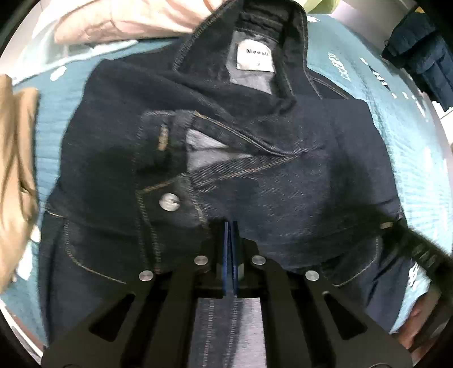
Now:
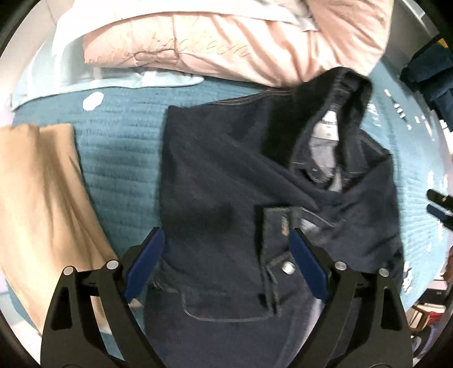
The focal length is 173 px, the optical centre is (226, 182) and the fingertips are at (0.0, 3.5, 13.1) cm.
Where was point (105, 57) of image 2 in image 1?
[67, 36]
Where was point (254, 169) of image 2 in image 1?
[142, 81]
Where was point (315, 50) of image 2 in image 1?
out of view
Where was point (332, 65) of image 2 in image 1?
out of view
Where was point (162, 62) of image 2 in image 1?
[107, 35]
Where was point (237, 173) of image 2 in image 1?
[129, 91]
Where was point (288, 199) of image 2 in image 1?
[176, 104]
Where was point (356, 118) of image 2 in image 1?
[293, 45]
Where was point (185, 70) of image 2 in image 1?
[123, 37]
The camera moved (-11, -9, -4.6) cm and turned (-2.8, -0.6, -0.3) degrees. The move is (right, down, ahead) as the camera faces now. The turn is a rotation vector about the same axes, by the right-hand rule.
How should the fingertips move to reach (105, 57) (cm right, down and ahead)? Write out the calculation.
Same point in image 1: (67, 36)
Lens distortion: too large to triangulate
Estimated depth ≈ 14.1 cm
Right of the camera ≈ -16.2 cm
Down from the camera ≈ -16.7 cm
From the fingertips = (right, down, depth) - fingertips = (-16.2, -16.7, 14.1) - (0.0, 3.5, 13.1) = (-16.2, -20.2, 1.0) cm
Between the fingers? no
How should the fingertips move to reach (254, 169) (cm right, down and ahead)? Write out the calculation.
Same point in image 1: (142, 81)
Lens distortion: too large to triangulate
Estimated depth ≈ 17.4 cm
Right of the camera = (x - centre x) × depth / focal length = (254 - 226) × 17.4 / 173 = 2.8 cm
Down from the camera = (y - centre y) × depth / focal length = (169 - 182) × 17.4 / 173 = -1.3 cm
From the fingertips = (right, down, depth) - fingertips = (2.8, -1.3, 17.4) - (0.0, 3.5, 13.1) = (2.8, -4.8, 4.3) cm
Between the fingers? no
